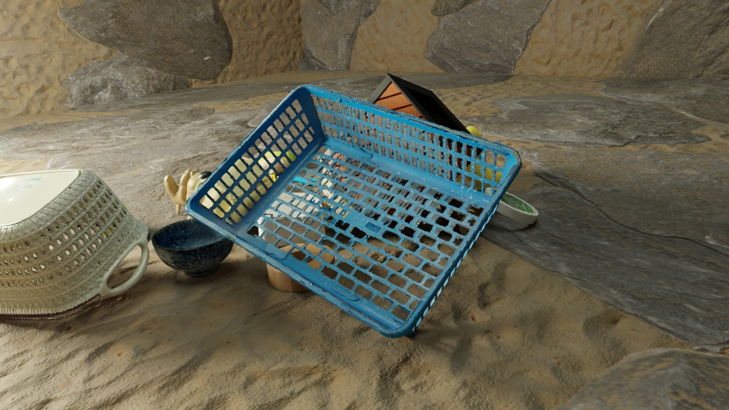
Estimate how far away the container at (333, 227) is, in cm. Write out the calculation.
Edges: (254, 128), (464, 257)
Physical size ≈ 31.2 cm
Size in pixels = √((464 − 254)² + (257 − 128)²) = 246 px
Focal length ≈ 520 px
Distance from the camera = focal length × physical size / size in pixels = 520 × 31.2 / 246 = 66.0 cm
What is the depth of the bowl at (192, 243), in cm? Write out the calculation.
Edges: (158, 230), (217, 267)
Physical size ≈ 10.1 cm
Size in pixels = √((217 − 158)² + (267 − 230)²) = 70 px
Distance from the camera = focal length × physical size / size in pixels = 520 × 10.1 / 70 = 75.0 cm
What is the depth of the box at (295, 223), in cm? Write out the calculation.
Edges: (258, 226), (324, 226)
Physical size ≈ 10.7 cm
Size in pixels = 324 − 258 = 66 px
Distance from the camera = focal length × physical size / size in pixels = 520 × 10.7 / 66 = 84.3 cm
